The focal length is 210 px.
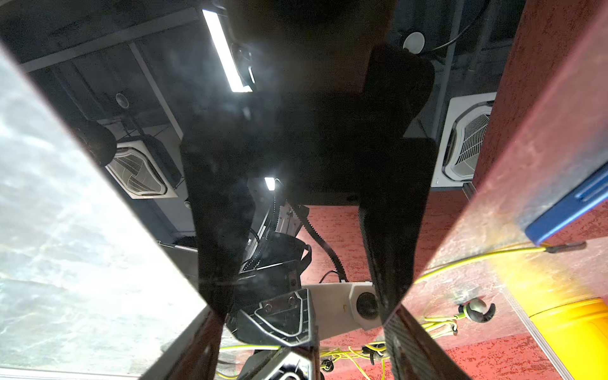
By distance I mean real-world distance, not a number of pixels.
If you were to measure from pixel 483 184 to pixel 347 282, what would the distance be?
60 millimetres

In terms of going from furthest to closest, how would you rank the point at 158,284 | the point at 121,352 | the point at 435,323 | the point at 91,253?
the point at 435,323 > the point at 121,352 > the point at 158,284 > the point at 91,253

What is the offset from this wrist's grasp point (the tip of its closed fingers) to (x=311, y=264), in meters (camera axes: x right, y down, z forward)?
(0.003, -0.023, -0.014)

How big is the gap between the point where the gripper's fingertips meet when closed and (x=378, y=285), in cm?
3.5

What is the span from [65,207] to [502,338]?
92.9 centimetres

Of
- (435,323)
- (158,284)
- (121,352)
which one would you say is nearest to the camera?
(158,284)

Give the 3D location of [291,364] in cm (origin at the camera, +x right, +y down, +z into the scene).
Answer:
(-0.6, 9.5, 12.3)

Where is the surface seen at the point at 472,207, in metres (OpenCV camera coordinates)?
(0.068, 0.007, 0.085)

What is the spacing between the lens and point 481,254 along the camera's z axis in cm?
12.2

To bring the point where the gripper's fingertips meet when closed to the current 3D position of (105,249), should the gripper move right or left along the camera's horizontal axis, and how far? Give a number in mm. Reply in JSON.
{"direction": "left", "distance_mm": 64}

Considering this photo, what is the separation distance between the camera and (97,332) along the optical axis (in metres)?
0.117

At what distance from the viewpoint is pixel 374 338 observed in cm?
27.2

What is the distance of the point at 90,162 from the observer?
0.048 meters

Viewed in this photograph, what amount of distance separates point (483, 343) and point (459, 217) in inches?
31.43

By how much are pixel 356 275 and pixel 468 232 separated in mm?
60

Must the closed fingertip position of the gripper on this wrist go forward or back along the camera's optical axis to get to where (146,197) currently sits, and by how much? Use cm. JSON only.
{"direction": "back", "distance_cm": 3.8}

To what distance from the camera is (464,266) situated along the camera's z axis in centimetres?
13.2

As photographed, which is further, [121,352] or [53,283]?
[121,352]

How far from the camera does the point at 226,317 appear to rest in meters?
0.086

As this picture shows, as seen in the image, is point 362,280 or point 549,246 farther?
point 549,246

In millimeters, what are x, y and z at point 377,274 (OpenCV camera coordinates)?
(28, 30, 79)

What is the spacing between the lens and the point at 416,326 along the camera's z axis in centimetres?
7.2

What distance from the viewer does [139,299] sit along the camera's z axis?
97 mm

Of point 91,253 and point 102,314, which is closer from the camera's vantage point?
point 91,253

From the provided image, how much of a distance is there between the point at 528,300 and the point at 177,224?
372 mm

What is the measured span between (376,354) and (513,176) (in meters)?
0.297

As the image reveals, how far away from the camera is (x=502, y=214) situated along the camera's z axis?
9.3cm
